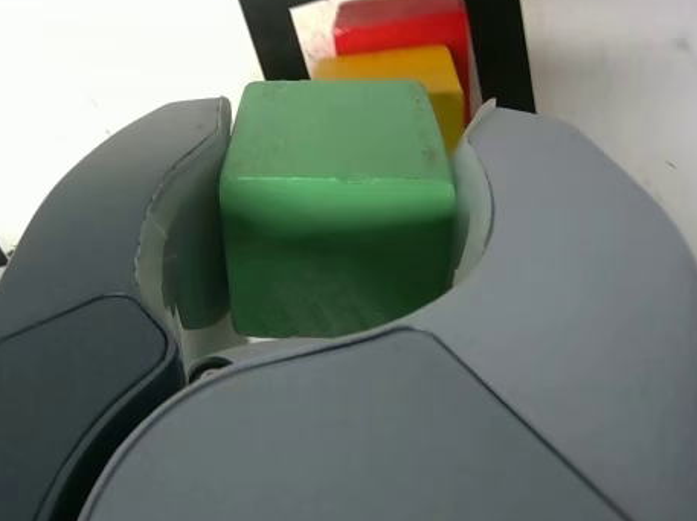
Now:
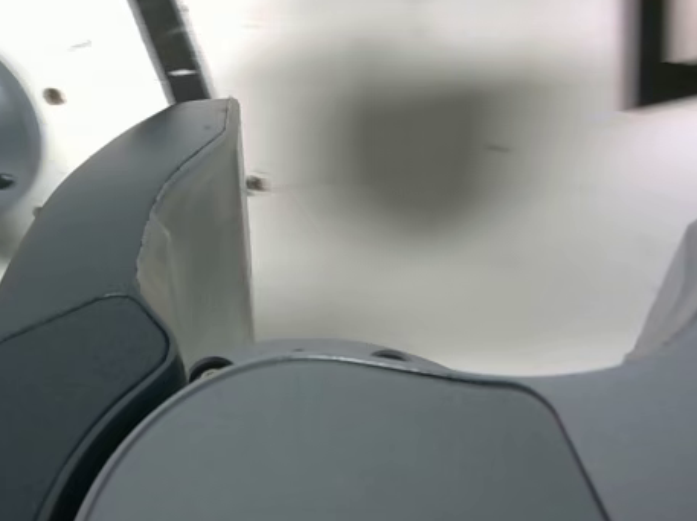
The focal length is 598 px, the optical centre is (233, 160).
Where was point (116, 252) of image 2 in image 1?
on the gripper
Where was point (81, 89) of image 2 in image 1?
out of view
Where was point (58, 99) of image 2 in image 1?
out of view
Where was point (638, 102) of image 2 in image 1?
hidden
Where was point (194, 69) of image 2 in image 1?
out of view
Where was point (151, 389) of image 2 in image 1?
on the gripper
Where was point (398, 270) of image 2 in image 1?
hidden
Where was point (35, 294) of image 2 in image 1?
on the gripper
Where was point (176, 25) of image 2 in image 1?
out of view
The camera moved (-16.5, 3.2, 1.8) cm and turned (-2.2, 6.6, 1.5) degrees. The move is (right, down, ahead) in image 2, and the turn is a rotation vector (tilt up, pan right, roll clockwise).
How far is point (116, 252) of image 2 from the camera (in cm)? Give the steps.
In image 1: it moves with the camera, so can't triangulate
Depth ≈ 8.1 cm
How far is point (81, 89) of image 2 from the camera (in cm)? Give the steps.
In image 1: out of view, so can't triangulate
Depth ≈ 27.4 cm
